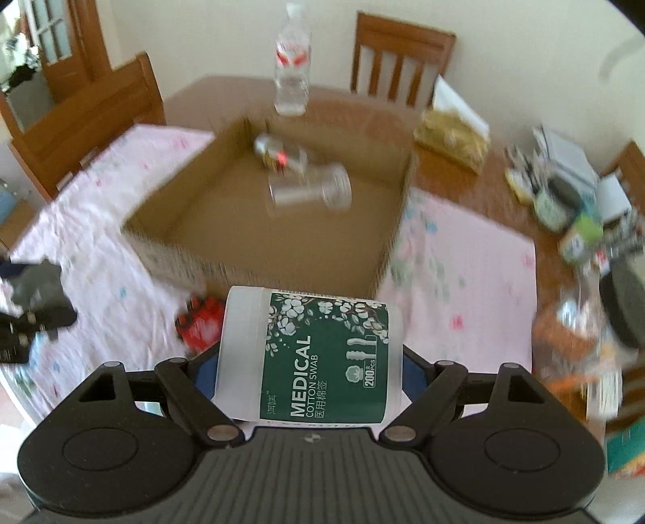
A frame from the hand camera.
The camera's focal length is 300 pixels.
- For this image, determine the depth of the cotton swab tub at 311,355.
- 114 mm
- Give the depth of the surface at 309,304 relative to the camera.
- 122 mm
- the depth at the surface at 117,165?
- 421 mm
- How far away from the viewer does the surface at 483,117 sit?
- 994 mm
- Please tell me whether the surface at 325,175 or the surface at 144,156 is farther from the camera.
- The surface at 144,156
- What's the camera depth reading for the surface at 387,29?
- 817 mm
